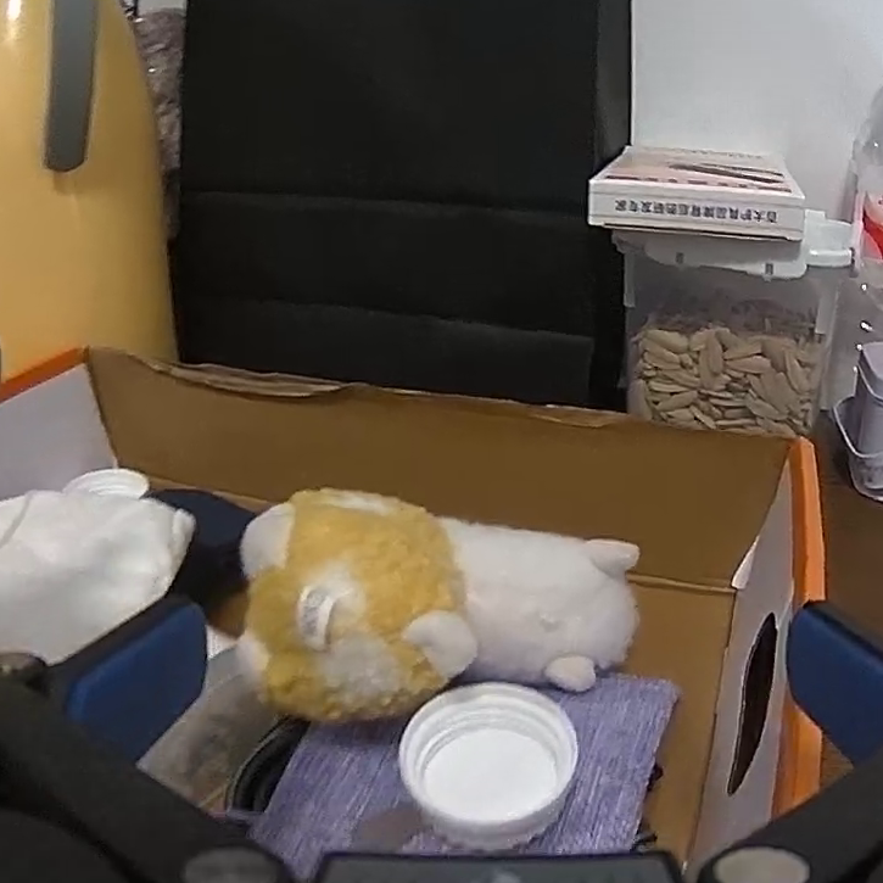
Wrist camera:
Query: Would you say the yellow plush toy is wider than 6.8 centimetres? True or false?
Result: False.
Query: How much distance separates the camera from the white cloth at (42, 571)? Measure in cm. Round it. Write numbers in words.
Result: Twenty-four centimetres.
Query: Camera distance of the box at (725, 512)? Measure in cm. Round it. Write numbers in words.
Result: Thirty-three centimetres.
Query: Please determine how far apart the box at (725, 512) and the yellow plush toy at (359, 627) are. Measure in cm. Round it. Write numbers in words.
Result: Eighteen centimetres.
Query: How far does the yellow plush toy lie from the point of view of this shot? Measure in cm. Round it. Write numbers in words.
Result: Twenty centimetres.
